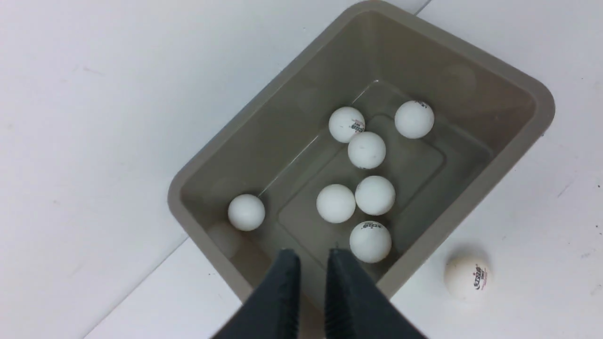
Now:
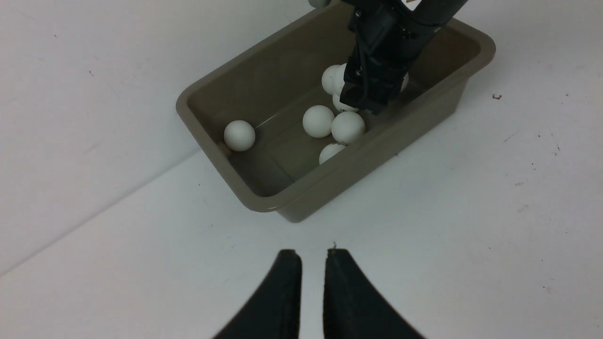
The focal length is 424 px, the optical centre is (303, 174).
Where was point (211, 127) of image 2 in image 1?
[209, 211]
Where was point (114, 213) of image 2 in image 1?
[118, 318]
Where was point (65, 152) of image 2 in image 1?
[47, 287]
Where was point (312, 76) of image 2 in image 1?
[317, 117]
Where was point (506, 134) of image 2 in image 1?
[560, 186]
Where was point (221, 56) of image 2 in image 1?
[209, 130]
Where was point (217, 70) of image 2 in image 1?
[208, 150]
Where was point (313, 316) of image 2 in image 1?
out of view
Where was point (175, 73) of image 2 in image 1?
[158, 167]
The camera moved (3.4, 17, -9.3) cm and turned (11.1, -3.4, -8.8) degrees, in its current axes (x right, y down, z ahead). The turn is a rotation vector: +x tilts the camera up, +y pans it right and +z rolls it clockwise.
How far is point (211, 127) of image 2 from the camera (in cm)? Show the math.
In image 1: (209, 211)
Lens distortion: small
With the camera's turn undone = (209, 211) rotated by (-11.1, 3.4, 8.8) degrees = (221, 282)
Disparity in y = 282 - 127 = 155 px
Pixels from centre = 282 - 174 = 108 px
Depth = (focal length * move down - pixels from centre * move ahead) / disparity = (424 * 17 - 108 * (-9.3)) / 155 = (7208 - (-1004.4)) / 155 = 8212.4 / 155 = 53.0 cm
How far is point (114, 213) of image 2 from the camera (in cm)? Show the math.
In image 1: (118, 318)
Lens distortion: small
With the camera's turn undone = (118, 318) rotated by (-11.1, 3.4, 8.8) degrees = (106, 380)
Disparity in y = 380 - 213 = 167 px
Pixels from centre = 380 - 174 = 206 px
Depth = (focal length * move down - pixels from centre * move ahead) / disparity = (424 * 17 - 206 * (-9.3)) / 167 = (7208 - (-1915.8)) / 167 = 9123.8 / 167 = 54.6 cm
